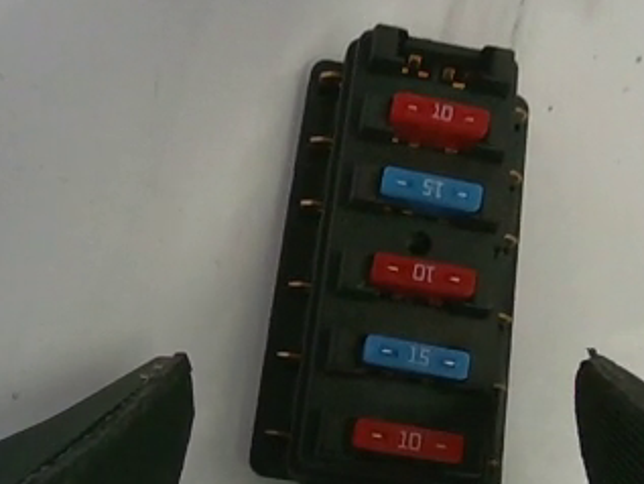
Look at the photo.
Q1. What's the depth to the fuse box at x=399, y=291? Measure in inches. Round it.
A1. 6 in.

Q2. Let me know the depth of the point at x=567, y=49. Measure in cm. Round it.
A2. 20 cm.

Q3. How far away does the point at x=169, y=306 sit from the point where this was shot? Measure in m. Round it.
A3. 0.17 m.

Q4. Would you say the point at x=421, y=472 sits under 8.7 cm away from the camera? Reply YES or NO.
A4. NO.

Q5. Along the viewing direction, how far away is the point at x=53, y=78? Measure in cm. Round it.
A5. 19 cm.

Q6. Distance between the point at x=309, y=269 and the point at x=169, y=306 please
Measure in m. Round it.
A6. 0.03 m.

